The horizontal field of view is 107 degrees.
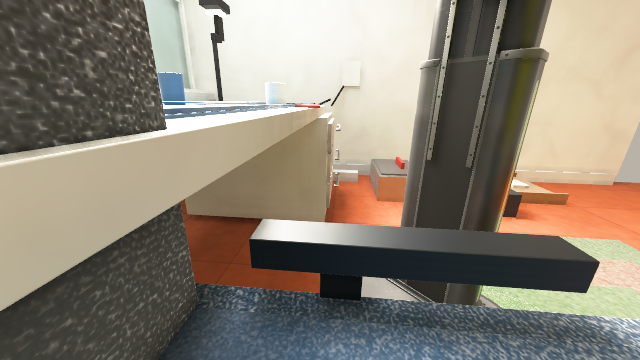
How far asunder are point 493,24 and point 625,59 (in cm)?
314.5

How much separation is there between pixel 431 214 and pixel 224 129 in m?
0.542

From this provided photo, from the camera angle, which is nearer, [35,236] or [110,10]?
[35,236]

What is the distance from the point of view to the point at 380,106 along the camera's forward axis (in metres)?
2.514

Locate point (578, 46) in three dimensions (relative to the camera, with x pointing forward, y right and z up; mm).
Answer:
(2197, 2386, 1232)

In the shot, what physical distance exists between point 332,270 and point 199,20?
3022 mm

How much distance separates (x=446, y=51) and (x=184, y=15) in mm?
2761

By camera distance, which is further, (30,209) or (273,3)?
(273,3)

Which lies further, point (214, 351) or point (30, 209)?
point (214, 351)

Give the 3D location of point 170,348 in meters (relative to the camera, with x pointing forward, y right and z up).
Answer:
(0.227, -0.143, -0.161)

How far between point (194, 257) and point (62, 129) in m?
1.303

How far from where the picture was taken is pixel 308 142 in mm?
1441

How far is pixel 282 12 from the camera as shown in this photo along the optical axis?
2330mm

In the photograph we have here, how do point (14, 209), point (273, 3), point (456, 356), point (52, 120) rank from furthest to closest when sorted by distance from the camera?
point (273, 3), point (456, 356), point (52, 120), point (14, 209)

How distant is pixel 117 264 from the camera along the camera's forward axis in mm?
173

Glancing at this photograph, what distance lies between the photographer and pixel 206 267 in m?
1.177

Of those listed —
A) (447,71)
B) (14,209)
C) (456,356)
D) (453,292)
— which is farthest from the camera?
(453,292)

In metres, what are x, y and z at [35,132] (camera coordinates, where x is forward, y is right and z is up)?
(0.124, -0.148, 0.025)

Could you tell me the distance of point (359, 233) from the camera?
279 millimetres

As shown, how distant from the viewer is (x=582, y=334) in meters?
0.248

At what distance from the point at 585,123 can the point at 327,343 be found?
3494 millimetres

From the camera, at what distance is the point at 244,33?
2.418 meters

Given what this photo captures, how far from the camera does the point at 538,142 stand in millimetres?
2481
